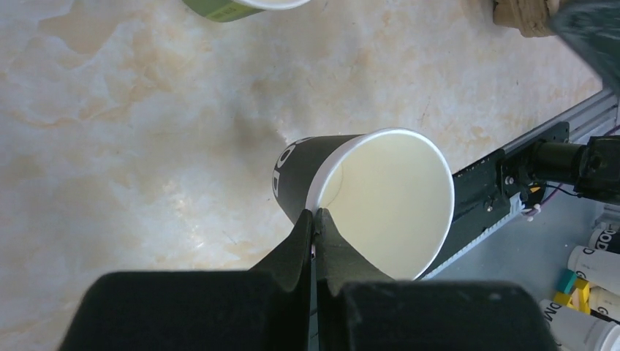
| point (236, 140) to point (250, 158) straight line (meters) | 0.021 |
| farther from viewpoint point (250, 158) vs point (183, 58) | point (250, 158) |
| point (270, 208) observed depth (meters) | 0.301 |
| farthest of point (462, 99) and point (198, 113) | point (462, 99) |
| range point (74, 14) to point (183, 58) (meters) | 0.067 |
| nearer to lens (point (74, 14) / point (236, 140)) | point (74, 14) |
| point (462, 99) to point (270, 208) dist (meters) | 0.287 |
